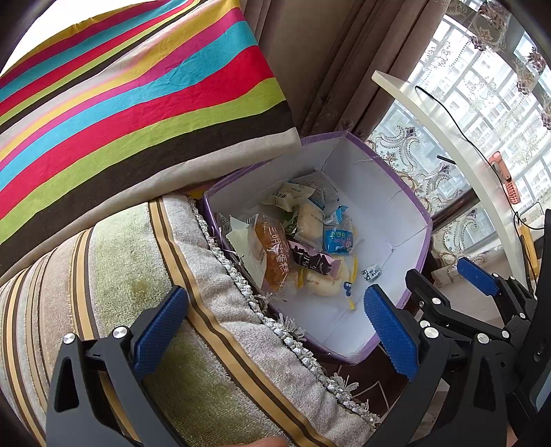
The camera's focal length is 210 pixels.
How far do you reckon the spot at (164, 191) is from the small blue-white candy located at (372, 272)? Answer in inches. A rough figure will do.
14

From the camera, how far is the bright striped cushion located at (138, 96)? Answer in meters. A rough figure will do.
0.23

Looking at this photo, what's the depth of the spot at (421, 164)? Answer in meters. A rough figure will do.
0.86

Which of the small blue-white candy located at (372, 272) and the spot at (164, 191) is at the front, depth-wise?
spot at (164, 191)

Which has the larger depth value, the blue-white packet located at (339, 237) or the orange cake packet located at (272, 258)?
blue-white packet

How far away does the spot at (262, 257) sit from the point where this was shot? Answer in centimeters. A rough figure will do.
22

